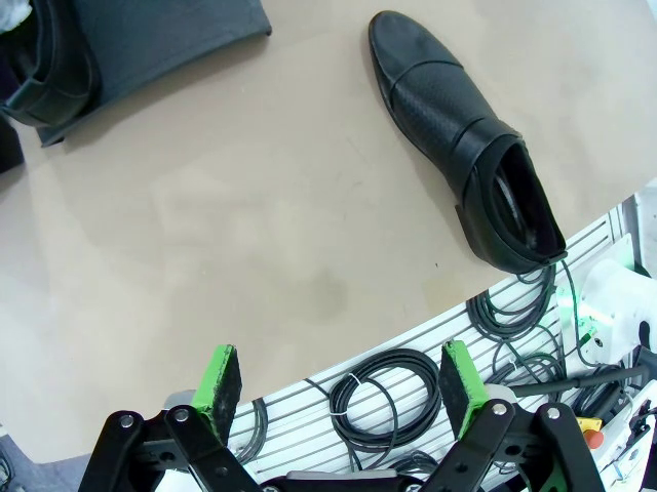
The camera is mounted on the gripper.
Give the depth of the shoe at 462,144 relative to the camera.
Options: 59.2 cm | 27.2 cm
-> 27.2 cm
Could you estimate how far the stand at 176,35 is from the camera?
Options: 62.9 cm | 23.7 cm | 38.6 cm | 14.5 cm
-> 23.7 cm
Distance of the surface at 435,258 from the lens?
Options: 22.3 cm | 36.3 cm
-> 36.3 cm
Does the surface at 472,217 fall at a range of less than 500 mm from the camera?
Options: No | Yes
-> Yes
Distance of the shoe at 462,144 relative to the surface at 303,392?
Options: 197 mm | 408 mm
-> 408 mm
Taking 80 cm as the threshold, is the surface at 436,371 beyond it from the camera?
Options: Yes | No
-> No
